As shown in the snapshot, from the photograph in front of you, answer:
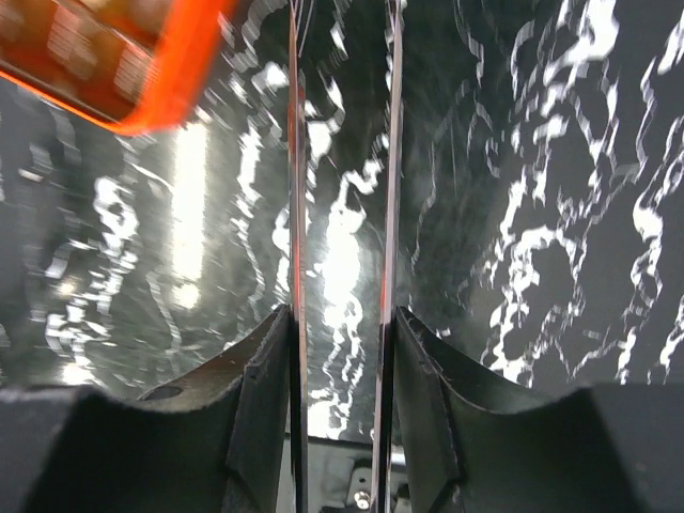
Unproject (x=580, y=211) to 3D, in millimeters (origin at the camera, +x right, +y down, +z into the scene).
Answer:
(169, -36, 300)

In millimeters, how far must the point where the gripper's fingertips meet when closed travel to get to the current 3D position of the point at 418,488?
65

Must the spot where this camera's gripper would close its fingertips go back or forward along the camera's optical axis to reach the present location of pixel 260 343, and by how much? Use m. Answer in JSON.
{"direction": "back", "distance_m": 0.044}

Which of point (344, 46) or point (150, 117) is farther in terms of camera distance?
point (344, 46)

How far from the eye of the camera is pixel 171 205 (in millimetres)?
304

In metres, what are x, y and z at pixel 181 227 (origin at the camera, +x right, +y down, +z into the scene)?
(-0.122, -0.025, 0.309)

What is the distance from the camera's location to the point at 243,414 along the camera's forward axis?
7.6cm

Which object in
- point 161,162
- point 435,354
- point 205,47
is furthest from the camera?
point 161,162

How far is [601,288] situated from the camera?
12.58 inches

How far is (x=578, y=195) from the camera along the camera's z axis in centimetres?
29.6

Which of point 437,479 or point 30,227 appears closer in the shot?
point 437,479

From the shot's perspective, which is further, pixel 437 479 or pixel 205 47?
pixel 205 47

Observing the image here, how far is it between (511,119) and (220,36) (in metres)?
0.198

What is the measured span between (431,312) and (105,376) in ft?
0.920

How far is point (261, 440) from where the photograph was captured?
3.58 inches

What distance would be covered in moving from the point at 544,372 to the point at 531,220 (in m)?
0.133

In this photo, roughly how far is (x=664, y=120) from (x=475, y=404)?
0.312 meters

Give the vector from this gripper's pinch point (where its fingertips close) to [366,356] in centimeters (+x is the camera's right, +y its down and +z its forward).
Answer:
(1.8, 5.9, 19.4)

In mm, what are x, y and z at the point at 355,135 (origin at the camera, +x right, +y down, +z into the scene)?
(6, -86, 285)

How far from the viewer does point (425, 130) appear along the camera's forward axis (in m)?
0.283

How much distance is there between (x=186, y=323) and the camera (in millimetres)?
336

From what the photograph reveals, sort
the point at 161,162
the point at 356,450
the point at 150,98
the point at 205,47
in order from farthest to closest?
the point at 356,450, the point at 161,162, the point at 205,47, the point at 150,98

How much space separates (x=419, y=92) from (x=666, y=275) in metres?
0.234

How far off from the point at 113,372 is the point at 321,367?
0.177 meters

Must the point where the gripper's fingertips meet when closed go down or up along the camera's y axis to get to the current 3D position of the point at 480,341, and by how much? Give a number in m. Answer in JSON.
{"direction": "down", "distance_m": 0.045}

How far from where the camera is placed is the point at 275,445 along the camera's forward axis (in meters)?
0.107

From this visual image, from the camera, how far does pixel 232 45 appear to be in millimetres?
267
